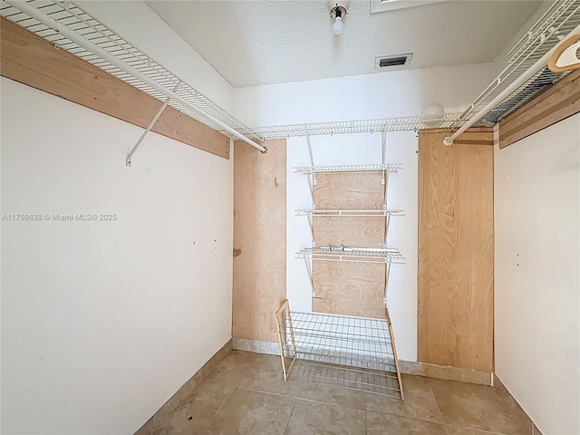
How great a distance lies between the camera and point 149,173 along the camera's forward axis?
163cm

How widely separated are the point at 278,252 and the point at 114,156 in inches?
59.8

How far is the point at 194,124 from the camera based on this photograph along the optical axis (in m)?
2.03

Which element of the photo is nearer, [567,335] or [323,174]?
[567,335]

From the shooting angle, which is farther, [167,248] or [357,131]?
[357,131]

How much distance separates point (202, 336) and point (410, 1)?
102 inches

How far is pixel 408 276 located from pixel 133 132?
2183 mm

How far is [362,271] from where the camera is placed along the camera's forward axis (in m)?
2.33

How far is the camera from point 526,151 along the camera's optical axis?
5.51 ft

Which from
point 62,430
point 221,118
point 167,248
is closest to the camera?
point 62,430

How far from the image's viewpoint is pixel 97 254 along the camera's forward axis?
4.33ft

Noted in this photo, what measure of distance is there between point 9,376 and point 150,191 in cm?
99

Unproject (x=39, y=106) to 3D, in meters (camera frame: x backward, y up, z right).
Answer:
(-1.08, 0.43, -0.97)

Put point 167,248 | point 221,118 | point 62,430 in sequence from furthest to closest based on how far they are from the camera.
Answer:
1. point 221,118
2. point 167,248
3. point 62,430

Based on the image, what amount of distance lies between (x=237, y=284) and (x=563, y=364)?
2246mm

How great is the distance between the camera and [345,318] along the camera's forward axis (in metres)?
2.39

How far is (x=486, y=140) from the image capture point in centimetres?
210

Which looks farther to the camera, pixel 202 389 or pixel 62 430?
pixel 202 389

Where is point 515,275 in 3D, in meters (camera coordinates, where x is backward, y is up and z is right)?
(-1.81, -0.38, 1.48)

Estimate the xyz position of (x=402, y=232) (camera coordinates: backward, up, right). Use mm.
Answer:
(-2260, -122, 922)

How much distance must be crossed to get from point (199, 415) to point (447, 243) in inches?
84.5

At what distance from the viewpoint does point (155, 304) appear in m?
1.69

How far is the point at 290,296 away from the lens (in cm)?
252
